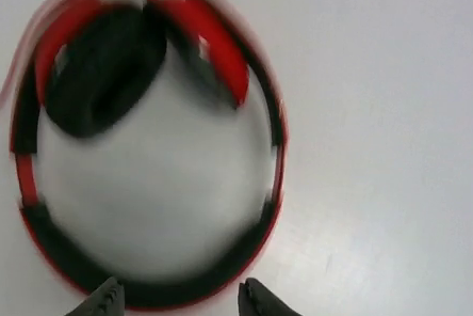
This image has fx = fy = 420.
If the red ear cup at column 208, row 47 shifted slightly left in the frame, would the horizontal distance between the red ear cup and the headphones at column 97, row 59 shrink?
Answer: Yes.
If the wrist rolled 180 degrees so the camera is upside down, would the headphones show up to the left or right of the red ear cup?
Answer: Right.
